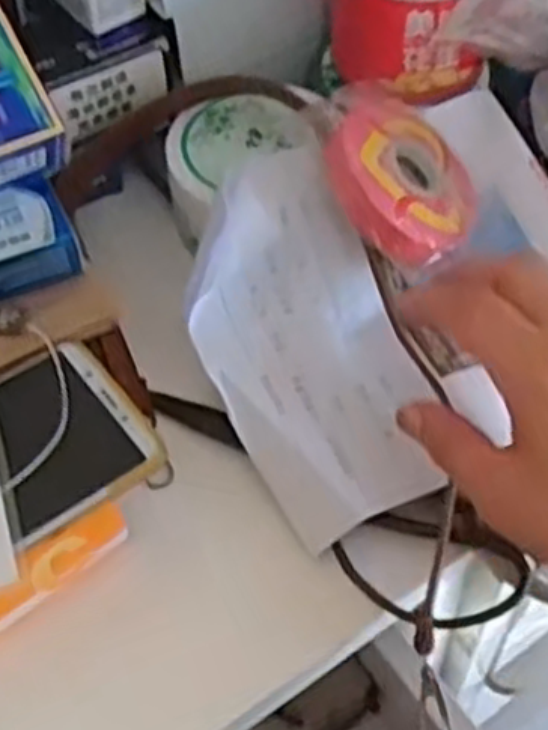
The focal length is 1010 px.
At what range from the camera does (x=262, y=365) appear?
47.2 centimetres

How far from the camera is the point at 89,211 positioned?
1.840 feet

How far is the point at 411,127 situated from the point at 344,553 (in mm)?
208

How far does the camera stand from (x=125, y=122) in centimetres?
53.1

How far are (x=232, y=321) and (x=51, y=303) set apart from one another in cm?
8.1

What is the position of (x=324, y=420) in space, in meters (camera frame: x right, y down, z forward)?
(0.023, 0.025, 0.457)

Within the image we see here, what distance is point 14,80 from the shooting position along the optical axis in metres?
0.422

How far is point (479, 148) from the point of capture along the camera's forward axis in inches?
20.32

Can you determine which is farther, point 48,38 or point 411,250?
point 48,38

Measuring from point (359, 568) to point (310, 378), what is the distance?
91mm

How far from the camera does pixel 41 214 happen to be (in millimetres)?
444

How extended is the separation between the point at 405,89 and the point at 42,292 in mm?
212

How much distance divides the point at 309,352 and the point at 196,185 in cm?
9.9

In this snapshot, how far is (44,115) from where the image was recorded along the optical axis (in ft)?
1.389

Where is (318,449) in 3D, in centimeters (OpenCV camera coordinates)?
(2.0, 3.7, 44.8)

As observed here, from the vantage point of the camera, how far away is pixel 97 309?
46.4cm

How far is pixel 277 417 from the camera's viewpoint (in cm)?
45.8

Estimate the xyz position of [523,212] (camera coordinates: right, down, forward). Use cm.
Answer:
(12.4, -7.6, 49.6)

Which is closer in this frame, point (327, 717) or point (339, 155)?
point (339, 155)

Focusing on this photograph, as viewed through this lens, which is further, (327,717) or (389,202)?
(327,717)

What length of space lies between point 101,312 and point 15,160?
7.5 centimetres
